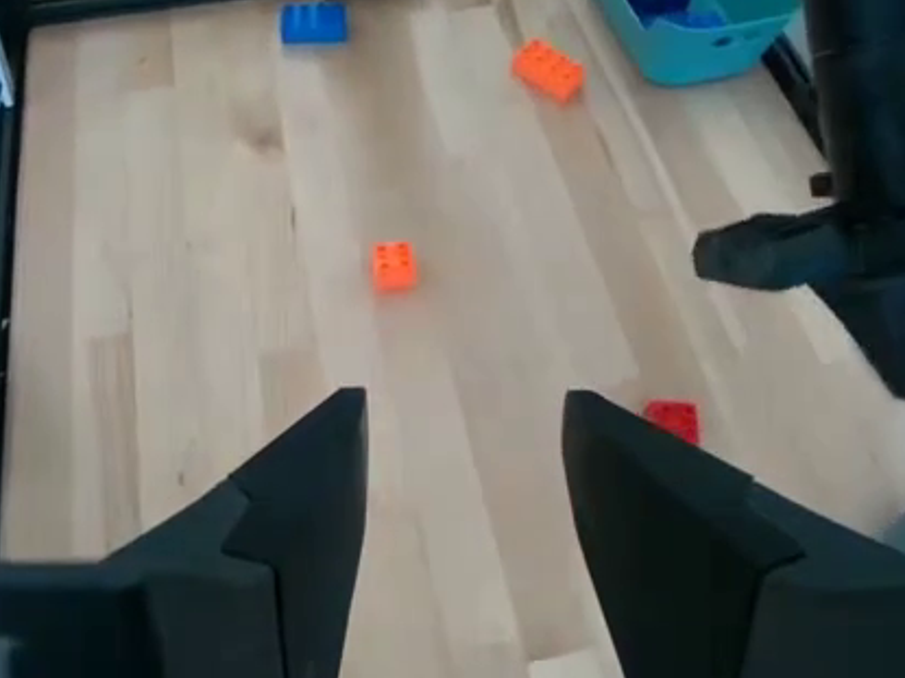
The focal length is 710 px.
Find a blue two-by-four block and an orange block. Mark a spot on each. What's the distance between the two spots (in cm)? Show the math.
Blue two-by-four block: at (310, 18), depth ≈ 70.1 cm
Orange block: at (541, 66), depth ≈ 67.0 cm
Difference in the image plane ≈ 23.0 cm
Depth difference = 70.1 - 67.0 = 3.1 cm
Total distance = √(difference in the image plane² + depth difference²) = √(23.0² + 3.1²) = 23.2 cm
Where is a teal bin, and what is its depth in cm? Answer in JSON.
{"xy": [683, 55], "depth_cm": 64.4}
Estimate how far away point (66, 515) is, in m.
0.492
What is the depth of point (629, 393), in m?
0.535
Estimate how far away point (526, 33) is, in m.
0.716
